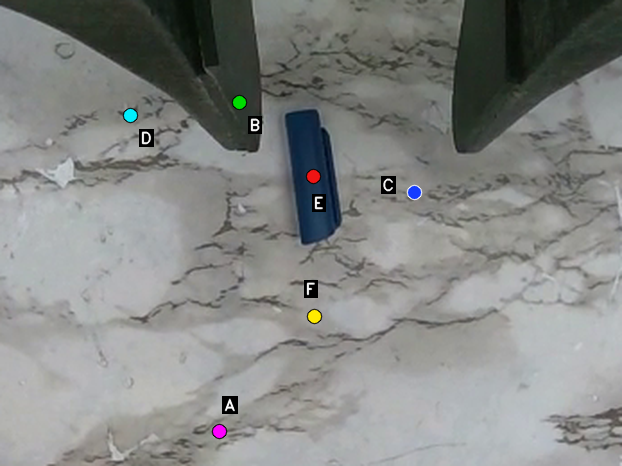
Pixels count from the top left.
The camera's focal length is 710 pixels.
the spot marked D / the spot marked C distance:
4 in
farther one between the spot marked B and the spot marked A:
the spot marked A
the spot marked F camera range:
9 in
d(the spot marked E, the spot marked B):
4 in
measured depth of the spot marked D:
9 in
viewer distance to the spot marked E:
9 in
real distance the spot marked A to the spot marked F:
2 in
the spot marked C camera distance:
9 in
